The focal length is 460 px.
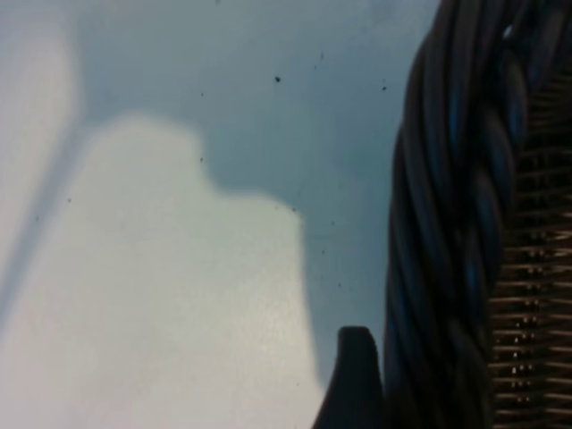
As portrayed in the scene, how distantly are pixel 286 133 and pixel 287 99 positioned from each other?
12 millimetres

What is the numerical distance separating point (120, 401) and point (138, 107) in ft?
0.39

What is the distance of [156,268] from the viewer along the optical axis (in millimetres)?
174

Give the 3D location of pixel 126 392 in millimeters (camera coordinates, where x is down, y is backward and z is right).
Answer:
(77, -188, -67)

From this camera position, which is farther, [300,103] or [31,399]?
[31,399]

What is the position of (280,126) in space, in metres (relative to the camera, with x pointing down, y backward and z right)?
(-0.027, -0.161, -0.004)

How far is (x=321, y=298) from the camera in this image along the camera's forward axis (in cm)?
17.9

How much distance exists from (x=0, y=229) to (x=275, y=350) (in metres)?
0.11

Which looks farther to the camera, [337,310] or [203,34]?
[337,310]

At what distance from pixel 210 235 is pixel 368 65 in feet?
0.27

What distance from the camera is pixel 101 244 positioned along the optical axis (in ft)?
0.56

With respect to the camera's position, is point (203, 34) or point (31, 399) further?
point (31, 399)

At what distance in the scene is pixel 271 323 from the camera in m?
0.18

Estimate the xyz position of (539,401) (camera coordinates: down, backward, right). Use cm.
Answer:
(7.2, -16.8, 8.9)

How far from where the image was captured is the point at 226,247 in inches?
6.79

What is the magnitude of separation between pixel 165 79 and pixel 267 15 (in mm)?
40

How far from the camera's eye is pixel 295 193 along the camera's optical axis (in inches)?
6.59

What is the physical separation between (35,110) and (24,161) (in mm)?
18

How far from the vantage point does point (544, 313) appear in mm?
167

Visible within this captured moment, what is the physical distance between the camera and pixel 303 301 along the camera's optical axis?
0.18m

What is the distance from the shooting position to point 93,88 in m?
0.15
